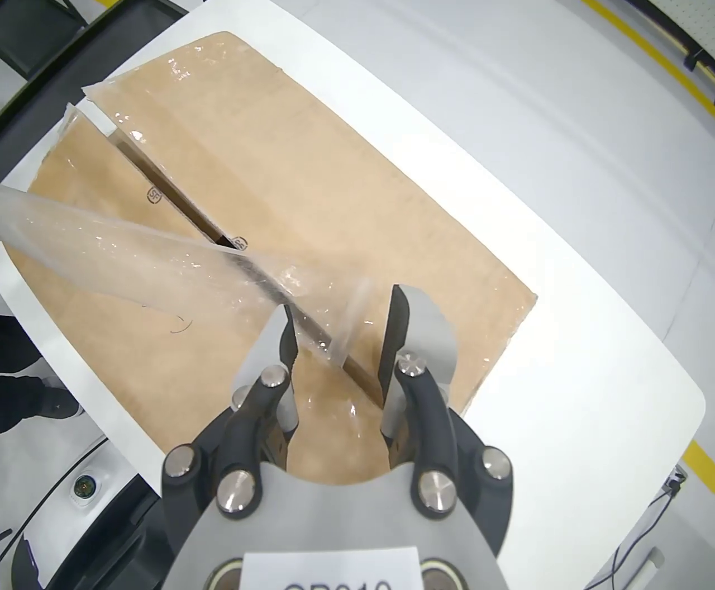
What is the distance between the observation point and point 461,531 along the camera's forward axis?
5.5 centimetres

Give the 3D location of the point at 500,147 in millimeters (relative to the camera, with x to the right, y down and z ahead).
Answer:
(592, -574, 1049)

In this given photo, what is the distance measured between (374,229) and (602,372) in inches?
14.70

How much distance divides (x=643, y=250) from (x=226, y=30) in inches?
60.12

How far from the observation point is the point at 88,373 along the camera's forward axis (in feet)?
1.047

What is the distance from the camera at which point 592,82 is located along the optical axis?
3.647 feet

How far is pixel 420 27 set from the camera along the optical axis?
110.8cm

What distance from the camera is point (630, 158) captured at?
3.487 ft

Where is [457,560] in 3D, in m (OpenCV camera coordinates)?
(0.021, 0.053, 0.050)

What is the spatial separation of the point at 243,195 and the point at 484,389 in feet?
1.092

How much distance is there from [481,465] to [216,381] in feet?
0.474

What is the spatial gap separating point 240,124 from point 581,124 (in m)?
1.516

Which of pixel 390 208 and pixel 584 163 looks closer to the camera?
pixel 390 208

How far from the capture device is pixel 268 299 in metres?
0.160

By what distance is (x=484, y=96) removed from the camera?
1077 millimetres

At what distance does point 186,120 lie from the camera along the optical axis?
17.0cm

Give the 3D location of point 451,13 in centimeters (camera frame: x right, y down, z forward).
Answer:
(45.3, -127.3, 112.9)

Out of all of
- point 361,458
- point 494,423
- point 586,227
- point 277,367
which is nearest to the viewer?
point 277,367

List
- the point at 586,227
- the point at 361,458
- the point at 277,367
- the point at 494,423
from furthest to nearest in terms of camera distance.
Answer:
the point at 586,227 → the point at 494,423 → the point at 361,458 → the point at 277,367

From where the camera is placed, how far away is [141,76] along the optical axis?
0.560 feet

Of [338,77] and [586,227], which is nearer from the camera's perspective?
[338,77]

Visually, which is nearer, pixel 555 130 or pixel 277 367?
pixel 277 367

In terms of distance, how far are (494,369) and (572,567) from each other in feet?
0.873
